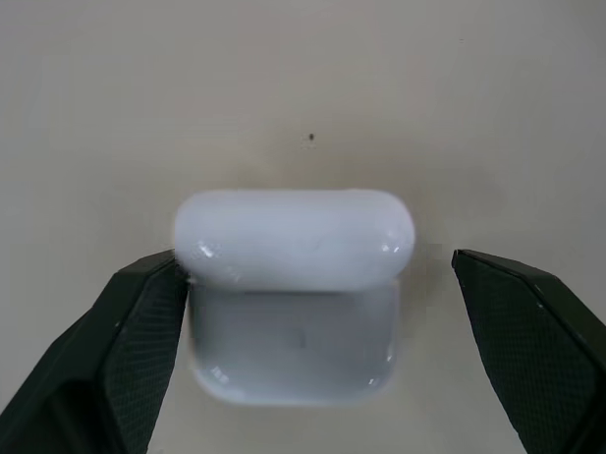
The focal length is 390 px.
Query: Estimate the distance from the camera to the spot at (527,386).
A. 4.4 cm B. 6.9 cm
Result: B.
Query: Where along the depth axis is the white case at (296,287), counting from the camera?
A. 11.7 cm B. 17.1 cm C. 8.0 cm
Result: C.
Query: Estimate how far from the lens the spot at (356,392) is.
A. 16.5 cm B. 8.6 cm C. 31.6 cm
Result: B.
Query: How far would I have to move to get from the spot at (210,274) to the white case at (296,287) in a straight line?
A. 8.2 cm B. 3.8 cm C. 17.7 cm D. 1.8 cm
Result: D.
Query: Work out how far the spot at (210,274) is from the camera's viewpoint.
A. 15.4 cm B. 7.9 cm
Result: B.
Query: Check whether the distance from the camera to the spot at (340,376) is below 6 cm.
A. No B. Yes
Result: A.
